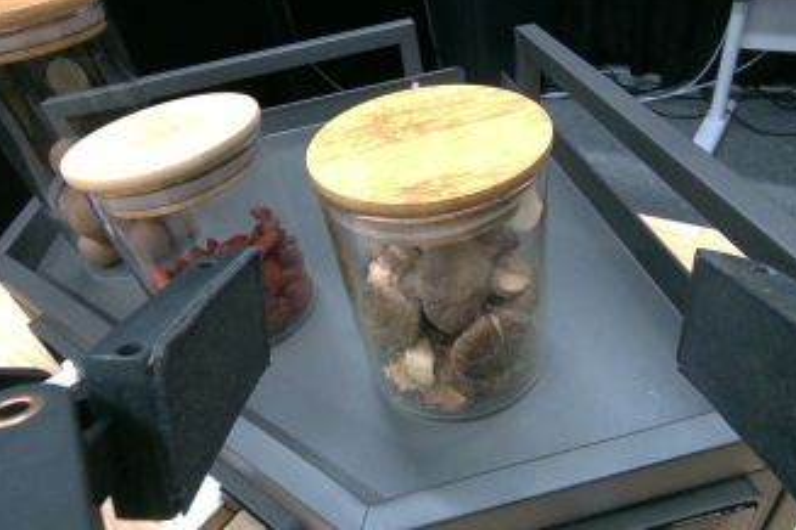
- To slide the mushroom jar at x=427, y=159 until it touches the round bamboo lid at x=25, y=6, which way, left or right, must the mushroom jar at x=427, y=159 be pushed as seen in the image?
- Left
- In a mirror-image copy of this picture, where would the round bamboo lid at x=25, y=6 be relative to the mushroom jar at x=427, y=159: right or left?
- Right
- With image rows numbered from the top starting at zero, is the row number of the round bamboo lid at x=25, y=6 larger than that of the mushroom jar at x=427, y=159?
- No
